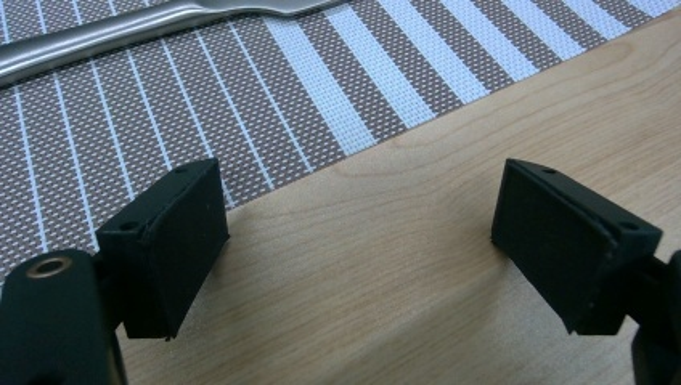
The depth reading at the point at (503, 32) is 13.4 cm.
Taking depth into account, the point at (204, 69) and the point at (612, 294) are 13.1 cm apart.
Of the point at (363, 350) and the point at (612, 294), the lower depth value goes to the point at (612, 294).
